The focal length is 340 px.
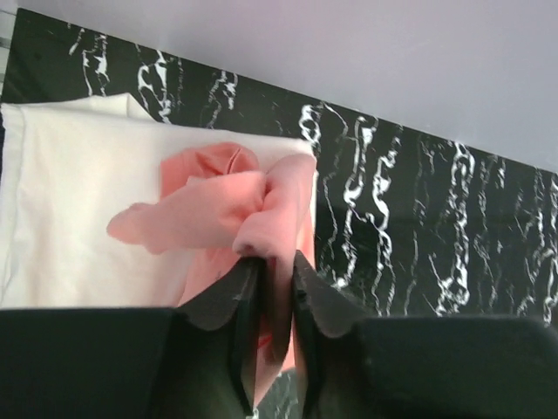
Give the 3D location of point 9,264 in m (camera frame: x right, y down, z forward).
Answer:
(-0.190, 0.037, 0.235)

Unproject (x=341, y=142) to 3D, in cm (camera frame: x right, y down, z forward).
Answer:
(6.9, -7.9, 38.5)

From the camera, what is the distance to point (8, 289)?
0.765 ft

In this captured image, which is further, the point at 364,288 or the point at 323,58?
the point at 364,288

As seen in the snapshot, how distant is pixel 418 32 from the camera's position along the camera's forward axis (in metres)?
0.244

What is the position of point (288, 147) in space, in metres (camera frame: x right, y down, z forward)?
(0.007, -0.062, 0.327)

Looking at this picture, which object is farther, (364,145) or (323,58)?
(364,145)

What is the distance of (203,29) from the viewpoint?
0.273m

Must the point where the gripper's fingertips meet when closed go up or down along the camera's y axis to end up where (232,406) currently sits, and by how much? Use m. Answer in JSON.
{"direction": "down", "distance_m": 0.021}

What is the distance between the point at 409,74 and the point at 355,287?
227 mm

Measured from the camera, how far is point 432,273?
432mm

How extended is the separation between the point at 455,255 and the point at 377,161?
0.172m

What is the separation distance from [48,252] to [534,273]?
24.44 inches

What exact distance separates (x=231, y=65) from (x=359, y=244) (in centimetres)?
23.5

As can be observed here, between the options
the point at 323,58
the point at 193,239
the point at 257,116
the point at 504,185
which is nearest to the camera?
the point at 193,239

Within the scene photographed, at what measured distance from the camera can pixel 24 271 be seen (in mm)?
237

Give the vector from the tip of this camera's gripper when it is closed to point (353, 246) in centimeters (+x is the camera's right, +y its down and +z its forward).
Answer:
(8.5, 1.9, 23.8)

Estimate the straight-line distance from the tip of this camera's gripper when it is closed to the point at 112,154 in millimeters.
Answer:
186

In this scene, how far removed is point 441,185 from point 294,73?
0.816 feet

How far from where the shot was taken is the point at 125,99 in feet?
0.940

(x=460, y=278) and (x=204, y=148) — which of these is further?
(x=460, y=278)

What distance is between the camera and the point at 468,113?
0.366 m

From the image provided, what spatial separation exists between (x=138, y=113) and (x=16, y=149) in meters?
0.092

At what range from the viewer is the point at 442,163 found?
445 mm

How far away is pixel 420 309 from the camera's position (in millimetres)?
423

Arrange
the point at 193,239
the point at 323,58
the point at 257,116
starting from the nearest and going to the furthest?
the point at 193,239 → the point at 323,58 → the point at 257,116

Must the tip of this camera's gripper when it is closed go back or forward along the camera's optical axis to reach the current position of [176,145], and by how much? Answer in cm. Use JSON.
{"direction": "forward", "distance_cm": 14.0}
